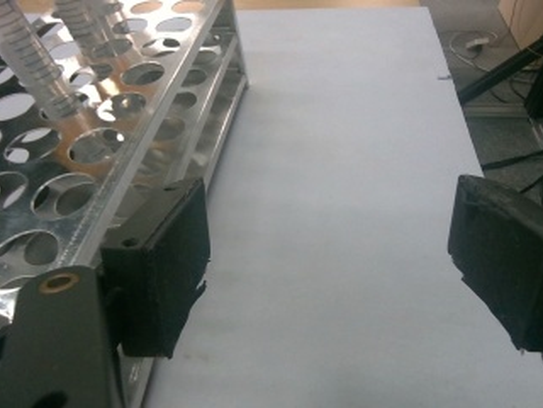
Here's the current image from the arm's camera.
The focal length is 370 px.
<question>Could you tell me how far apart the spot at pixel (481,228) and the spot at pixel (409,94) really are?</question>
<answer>20.5 cm</answer>
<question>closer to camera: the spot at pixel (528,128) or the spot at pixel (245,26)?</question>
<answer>the spot at pixel (245,26)</answer>
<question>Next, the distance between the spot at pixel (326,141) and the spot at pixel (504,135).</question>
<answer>128.8 cm</answer>
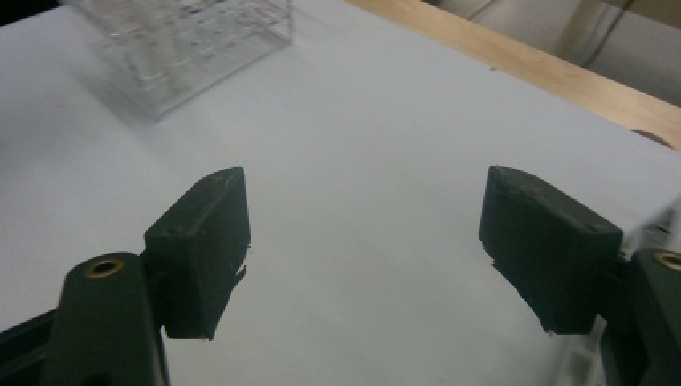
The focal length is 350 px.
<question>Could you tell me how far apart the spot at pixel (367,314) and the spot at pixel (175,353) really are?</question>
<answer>10.4 cm</answer>
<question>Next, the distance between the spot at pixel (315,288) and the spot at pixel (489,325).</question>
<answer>10.1 cm</answer>
